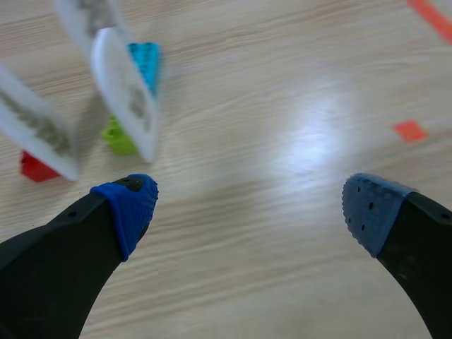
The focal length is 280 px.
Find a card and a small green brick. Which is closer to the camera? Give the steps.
Card: pixel (129, 100), depth ≈ 20.1 cm
Small green brick: pixel (116, 139), depth ≈ 22.9 cm
Depths: 20.1 < 22.9
Closer: card
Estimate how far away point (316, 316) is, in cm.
17.4
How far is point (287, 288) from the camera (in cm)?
18.3
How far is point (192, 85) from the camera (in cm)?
27.8
